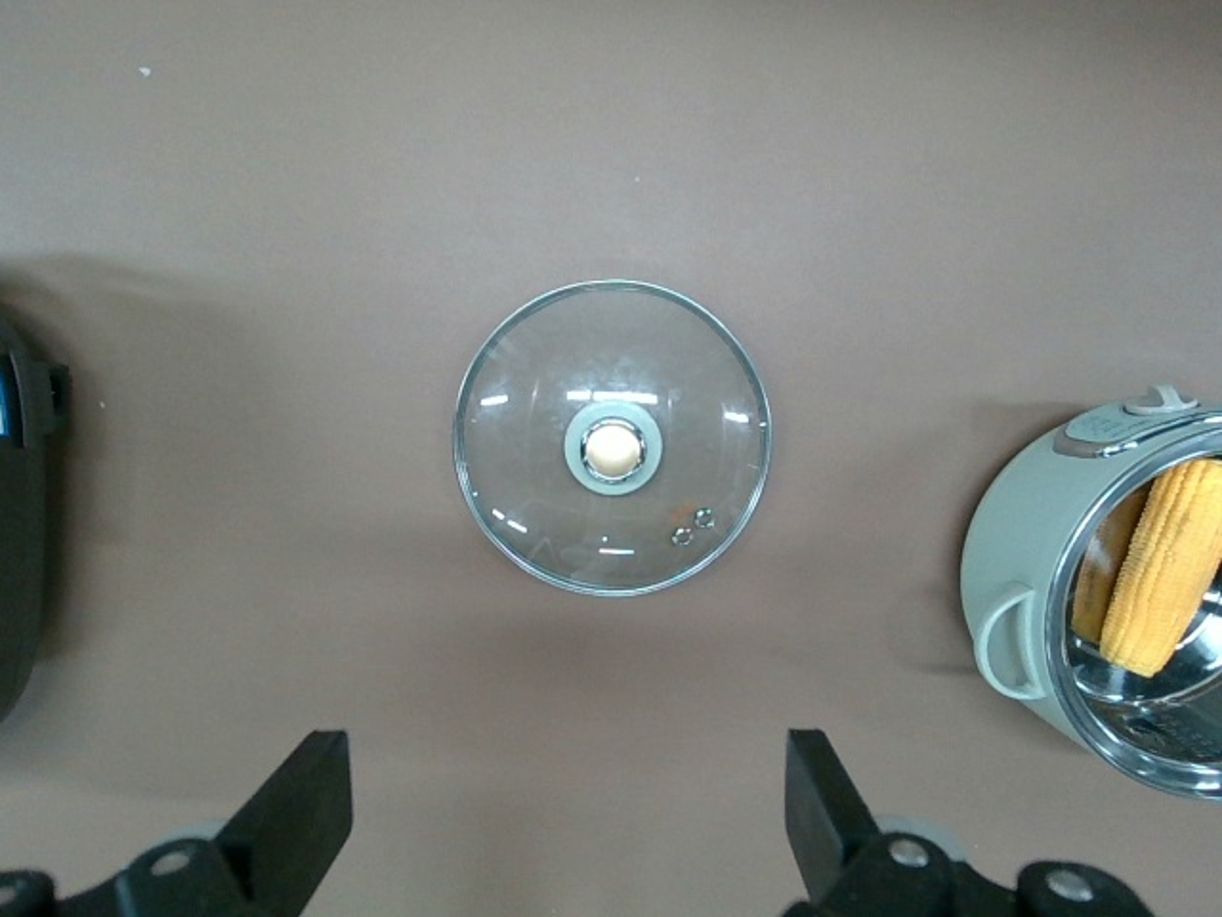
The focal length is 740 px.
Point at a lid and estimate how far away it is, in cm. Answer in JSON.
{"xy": [613, 440], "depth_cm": 52.1}
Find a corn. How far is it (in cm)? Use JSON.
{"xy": [1152, 566], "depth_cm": 52.8}
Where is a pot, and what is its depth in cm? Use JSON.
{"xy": [1011, 574], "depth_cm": 49.3}
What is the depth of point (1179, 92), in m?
0.533
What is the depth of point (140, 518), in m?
0.572
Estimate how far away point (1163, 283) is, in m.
0.551
